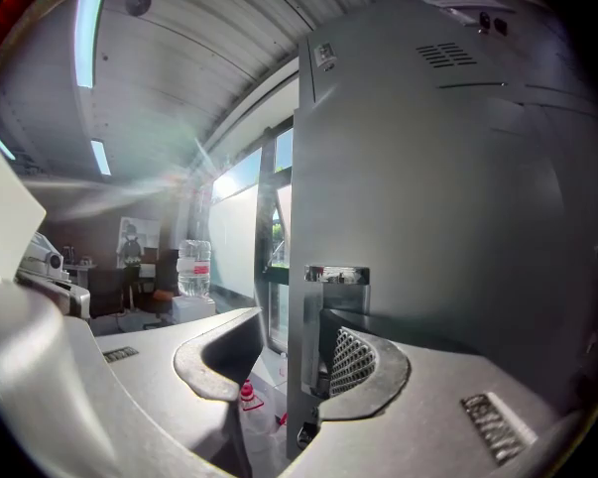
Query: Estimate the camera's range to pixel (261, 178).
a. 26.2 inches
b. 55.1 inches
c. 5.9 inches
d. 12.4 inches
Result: b
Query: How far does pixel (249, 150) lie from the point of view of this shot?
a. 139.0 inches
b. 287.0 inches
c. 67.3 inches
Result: c
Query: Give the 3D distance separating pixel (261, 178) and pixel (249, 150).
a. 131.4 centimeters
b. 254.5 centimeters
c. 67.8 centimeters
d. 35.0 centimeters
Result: c
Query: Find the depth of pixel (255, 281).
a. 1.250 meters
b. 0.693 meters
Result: a
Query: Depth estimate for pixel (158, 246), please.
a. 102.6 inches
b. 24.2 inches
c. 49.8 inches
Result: a
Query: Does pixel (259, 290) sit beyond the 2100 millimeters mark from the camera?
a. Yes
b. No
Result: b
